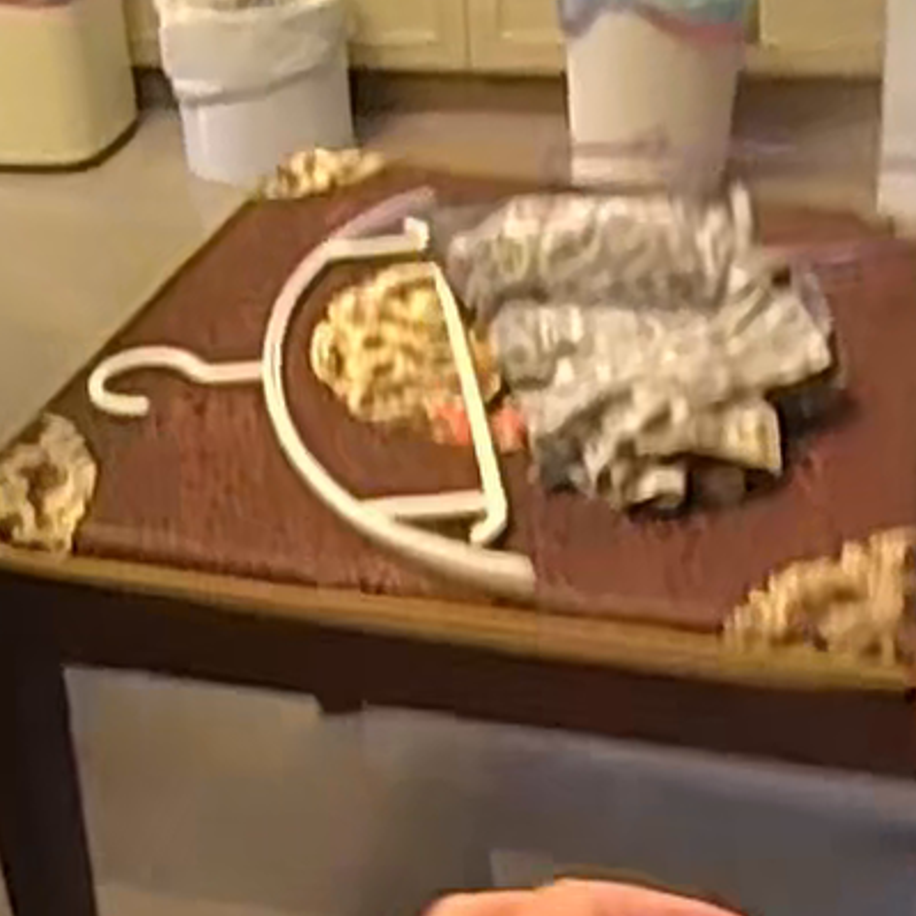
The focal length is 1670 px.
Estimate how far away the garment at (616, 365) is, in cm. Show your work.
Endpoints: (460, 297), (825, 297)
Real size ≈ 17.2 cm
Size in the image = 825 − 460 = 365 px
Depth = focal length × real size / size in the image = 1670 × 17.2 / 365 = 78.7 cm
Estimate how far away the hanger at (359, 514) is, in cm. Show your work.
Endpoints: (403, 219), (509, 596)
Real size ≈ 19.6 cm
Size in the image = √((509 − 403)² + (596 − 219)²) = 392 px
Depth = focal length × real size / size in the image = 1670 × 19.6 / 392 = 83.5 cm
